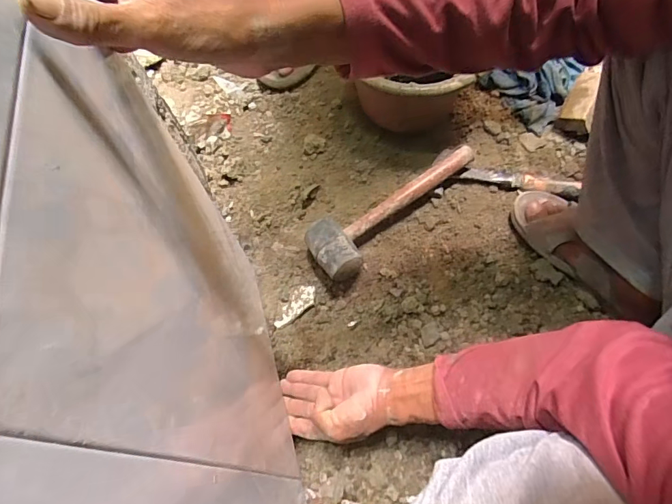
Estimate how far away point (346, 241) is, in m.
0.653
